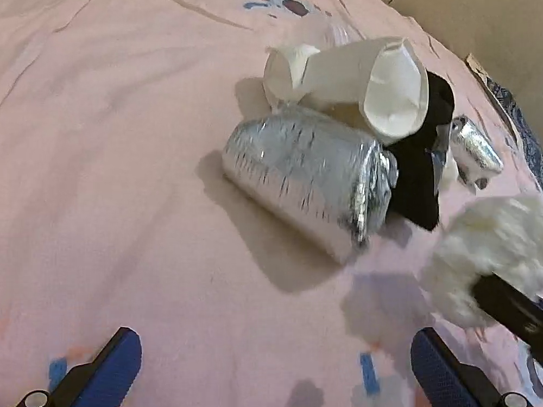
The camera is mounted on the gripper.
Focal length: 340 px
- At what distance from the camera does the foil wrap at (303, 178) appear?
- That's 0.15 m.
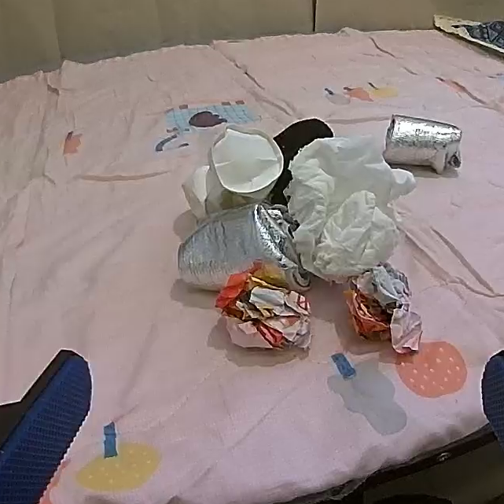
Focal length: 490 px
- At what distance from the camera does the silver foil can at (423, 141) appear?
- That's 0.47 m.
